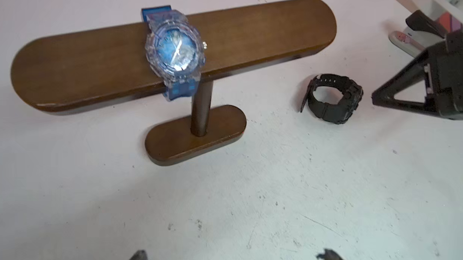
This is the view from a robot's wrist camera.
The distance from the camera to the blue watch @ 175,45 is 16.4 centimeters.
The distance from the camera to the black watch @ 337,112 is 33.9 centimeters.
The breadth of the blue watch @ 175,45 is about 3.9 centimeters.
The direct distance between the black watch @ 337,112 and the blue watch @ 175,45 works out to 25.2 centimeters.
